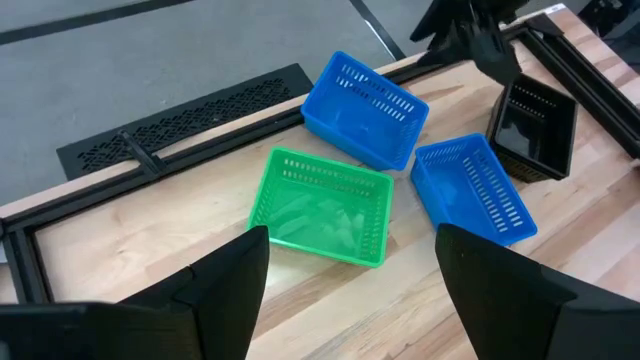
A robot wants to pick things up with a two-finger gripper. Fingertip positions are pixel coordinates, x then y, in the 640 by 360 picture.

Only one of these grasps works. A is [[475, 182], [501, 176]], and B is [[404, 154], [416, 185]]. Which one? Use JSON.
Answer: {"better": "A", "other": "finger_hits_object"}

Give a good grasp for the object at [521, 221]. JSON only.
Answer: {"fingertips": [[435, 138], [451, 164]]}

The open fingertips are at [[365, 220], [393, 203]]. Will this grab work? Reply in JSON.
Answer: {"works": false, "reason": "off_balance"}

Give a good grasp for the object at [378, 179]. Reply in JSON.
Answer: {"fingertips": [[318, 272], [322, 242]]}

